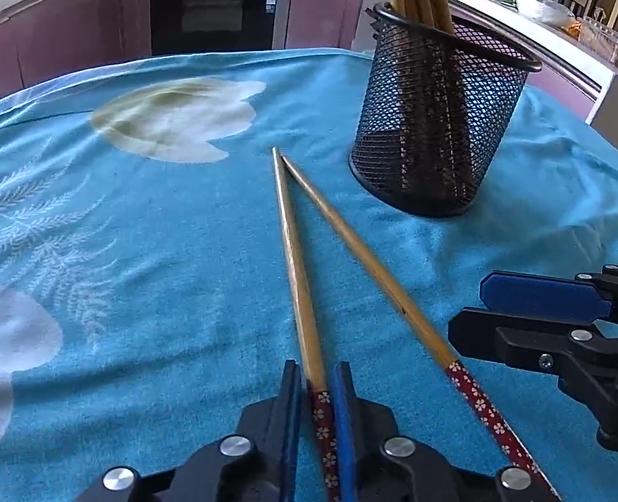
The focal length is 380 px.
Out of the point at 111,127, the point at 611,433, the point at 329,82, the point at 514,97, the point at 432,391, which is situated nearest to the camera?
the point at 611,433

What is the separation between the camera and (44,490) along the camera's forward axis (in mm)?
83

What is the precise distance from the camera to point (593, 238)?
0.209 m

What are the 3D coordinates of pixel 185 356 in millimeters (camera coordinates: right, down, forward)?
(-44, 37, 127)

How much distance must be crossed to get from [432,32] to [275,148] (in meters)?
0.119

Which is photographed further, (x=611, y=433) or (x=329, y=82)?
(x=329, y=82)

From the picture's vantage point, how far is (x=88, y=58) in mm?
1249

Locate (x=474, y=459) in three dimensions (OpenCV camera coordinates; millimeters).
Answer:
(59, 73, 111)

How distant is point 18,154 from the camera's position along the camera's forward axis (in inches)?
7.82

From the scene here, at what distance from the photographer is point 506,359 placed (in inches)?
4.22

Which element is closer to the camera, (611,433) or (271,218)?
(611,433)

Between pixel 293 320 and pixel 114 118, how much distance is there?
200mm

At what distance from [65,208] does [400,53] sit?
7.18 inches

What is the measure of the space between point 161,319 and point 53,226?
0.277 feet

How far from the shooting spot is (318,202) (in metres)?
0.192

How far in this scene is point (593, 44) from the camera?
25.73 inches

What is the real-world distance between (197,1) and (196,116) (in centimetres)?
215.8

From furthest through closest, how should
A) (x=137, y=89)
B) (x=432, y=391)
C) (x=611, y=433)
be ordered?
(x=137, y=89)
(x=432, y=391)
(x=611, y=433)

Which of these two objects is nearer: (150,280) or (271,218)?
(150,280)

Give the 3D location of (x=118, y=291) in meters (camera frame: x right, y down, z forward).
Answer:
(-0.079, 0.016, 0.142)

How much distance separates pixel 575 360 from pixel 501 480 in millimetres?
48

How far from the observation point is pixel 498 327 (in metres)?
0.115

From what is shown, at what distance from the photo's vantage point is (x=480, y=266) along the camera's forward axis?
0.583 feet
